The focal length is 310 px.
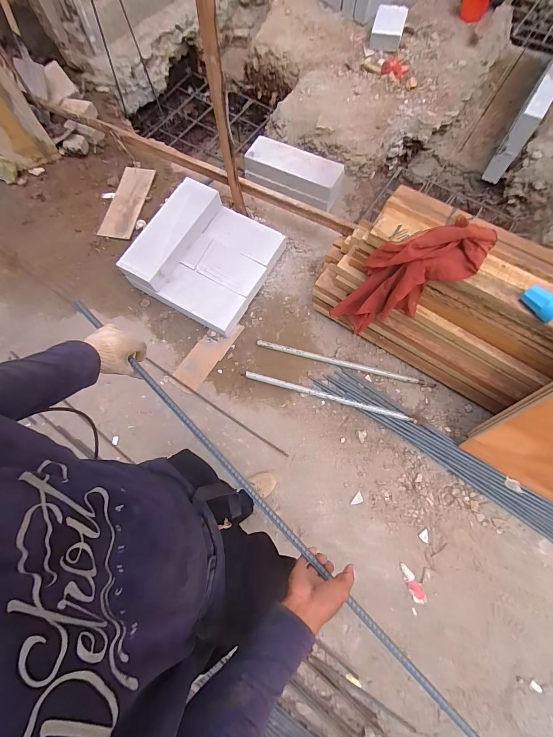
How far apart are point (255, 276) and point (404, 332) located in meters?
0.791

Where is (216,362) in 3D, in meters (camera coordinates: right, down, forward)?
(-0.309, -0.031, 1.580)

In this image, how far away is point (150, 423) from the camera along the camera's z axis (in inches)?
57.27

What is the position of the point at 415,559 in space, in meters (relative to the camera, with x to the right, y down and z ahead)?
(0.558, 0.765, 1.237)

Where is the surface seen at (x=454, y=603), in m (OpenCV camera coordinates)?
(0.691, 0.913, 1.198)

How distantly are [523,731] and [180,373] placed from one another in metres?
1.904

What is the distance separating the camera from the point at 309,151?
219.0 centimetres

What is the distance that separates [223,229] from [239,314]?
0.487 metres

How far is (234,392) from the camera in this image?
59.03 inches

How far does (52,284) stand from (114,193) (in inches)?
29.35

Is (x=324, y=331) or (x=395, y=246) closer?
(x=395, y=246)

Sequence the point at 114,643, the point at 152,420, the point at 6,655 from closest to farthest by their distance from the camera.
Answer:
the point at 6,655
the point at 114,643
the point at 152,420

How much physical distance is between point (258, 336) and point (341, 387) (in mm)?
499

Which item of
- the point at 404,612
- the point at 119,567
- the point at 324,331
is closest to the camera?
the point at 119,567

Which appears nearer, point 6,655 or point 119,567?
point 6,655

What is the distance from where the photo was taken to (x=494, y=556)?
4.133 ft

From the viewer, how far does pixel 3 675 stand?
15.7cm

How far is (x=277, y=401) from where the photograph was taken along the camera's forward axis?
58.53 inches

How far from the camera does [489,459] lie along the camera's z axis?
1.299 m

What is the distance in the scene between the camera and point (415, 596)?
118.8cm

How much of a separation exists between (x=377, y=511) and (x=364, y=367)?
648 millimetres

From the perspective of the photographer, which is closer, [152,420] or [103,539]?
[103,539]

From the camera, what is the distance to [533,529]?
1.282 metres
